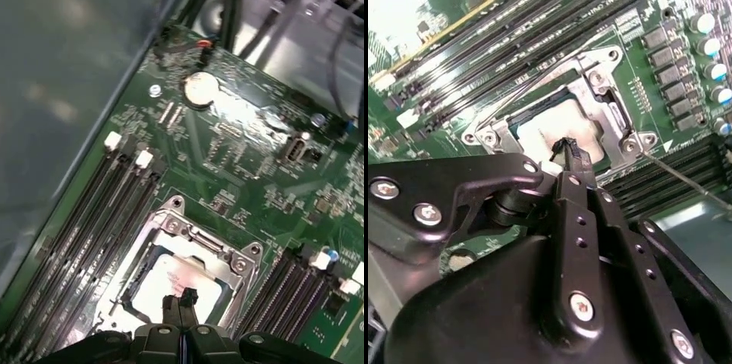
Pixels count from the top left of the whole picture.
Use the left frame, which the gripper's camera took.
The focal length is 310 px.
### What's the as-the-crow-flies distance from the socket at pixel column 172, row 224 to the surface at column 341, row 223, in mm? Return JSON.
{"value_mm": 105}

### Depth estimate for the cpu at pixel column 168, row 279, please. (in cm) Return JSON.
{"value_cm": 18.2}

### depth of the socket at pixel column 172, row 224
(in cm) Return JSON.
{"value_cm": 18.4}

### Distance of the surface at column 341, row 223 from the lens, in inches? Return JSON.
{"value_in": 7.7}

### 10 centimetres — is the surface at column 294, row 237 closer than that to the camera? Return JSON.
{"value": false}

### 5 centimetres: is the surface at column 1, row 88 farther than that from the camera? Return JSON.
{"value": true}

